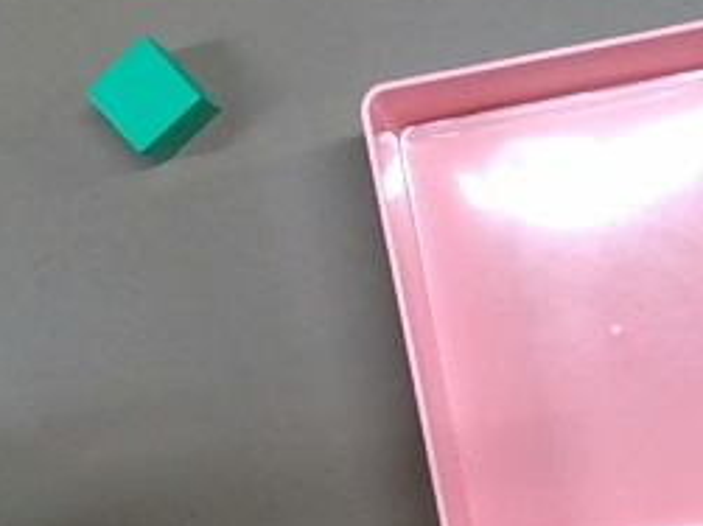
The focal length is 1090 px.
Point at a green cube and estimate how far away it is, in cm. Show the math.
Pixel: (147, 96)
Endpoints: (115, 61), (186, 138)
Apparent size = sqrt((186 - 115)^2 + (138 - 61)^2) = 105 px
True size ≈ 5.7 cm
Depth = focal length * true size / apparent size = 1090 * 5.7 / 105 = 59.2 cm
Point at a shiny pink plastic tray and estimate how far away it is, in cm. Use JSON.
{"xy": [620, 247], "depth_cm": 66.4}
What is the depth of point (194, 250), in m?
0.677
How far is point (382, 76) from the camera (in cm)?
66.2
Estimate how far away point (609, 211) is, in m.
0.662
